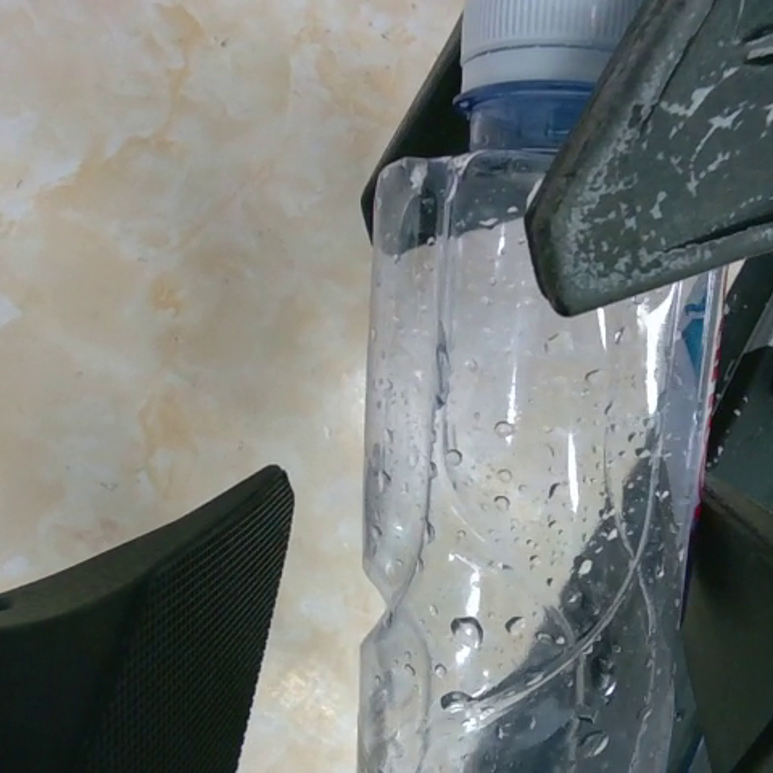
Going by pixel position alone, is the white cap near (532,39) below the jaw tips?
No.

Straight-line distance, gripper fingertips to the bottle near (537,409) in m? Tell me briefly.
About 0.059 metres from the bottle near (537,409).

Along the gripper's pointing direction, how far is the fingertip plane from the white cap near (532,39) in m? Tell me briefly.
Looks like 0.013 metres.

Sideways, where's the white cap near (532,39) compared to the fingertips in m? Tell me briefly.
About 0.008 metres to the right.

